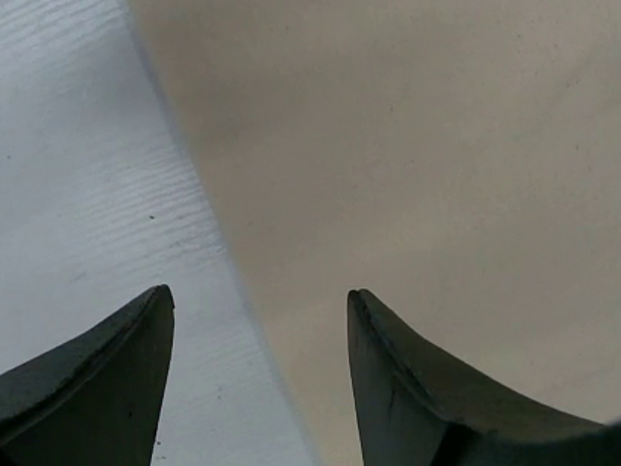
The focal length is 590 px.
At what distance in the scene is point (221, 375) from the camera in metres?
0.264

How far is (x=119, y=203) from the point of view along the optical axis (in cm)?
22.0

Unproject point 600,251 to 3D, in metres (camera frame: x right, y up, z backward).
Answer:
(0.131, -0.009, -0.273)

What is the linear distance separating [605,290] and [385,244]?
0.375ft

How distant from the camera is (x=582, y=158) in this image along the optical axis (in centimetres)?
25.0

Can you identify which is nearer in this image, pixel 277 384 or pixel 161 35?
pixel 161 35

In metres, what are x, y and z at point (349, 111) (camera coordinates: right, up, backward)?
(0.014, 0.045, -0.222)

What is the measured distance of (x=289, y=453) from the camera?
0.292 m

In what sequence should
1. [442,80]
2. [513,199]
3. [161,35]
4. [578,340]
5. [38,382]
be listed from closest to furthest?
[38,382] < [161,35] < [442,80] < [513,199] < [578,340]

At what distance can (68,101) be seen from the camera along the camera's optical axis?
200 mm

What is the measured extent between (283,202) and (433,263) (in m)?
0.074

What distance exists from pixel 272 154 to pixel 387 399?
0.463 feet

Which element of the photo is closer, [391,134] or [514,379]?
[391,134]

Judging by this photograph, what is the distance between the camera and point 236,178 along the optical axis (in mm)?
225

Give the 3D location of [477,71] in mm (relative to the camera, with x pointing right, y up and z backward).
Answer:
(63, 61, -225)

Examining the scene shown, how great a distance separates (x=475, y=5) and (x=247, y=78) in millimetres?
86

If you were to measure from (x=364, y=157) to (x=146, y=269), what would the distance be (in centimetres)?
9.7

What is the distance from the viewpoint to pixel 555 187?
0.254m

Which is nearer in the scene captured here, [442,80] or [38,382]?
[38,382]

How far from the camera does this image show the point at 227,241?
236 millimetres

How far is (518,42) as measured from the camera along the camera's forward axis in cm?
22.3

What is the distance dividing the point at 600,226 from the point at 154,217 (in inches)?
7.61

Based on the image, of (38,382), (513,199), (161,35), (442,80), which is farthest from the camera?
(513,199)
